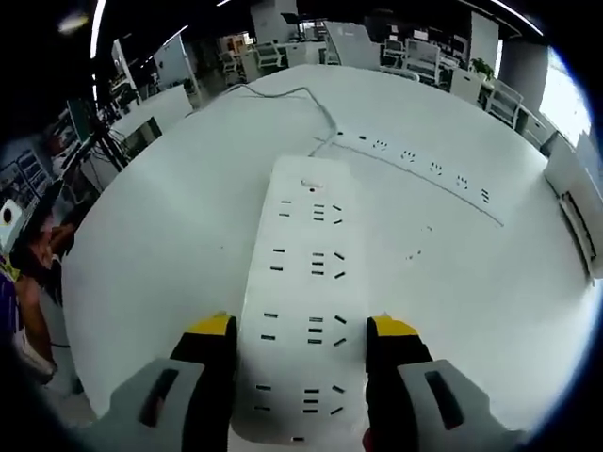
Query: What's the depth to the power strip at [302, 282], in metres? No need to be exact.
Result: around 0.11 metres
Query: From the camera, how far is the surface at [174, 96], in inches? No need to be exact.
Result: around 48 inches
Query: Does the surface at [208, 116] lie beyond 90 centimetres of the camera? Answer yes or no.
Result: no
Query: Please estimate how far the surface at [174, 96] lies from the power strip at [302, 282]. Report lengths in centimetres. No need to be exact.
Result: around 204 centimetres
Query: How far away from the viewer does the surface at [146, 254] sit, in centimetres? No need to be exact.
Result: around 19 centimetres
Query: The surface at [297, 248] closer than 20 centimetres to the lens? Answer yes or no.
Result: yes
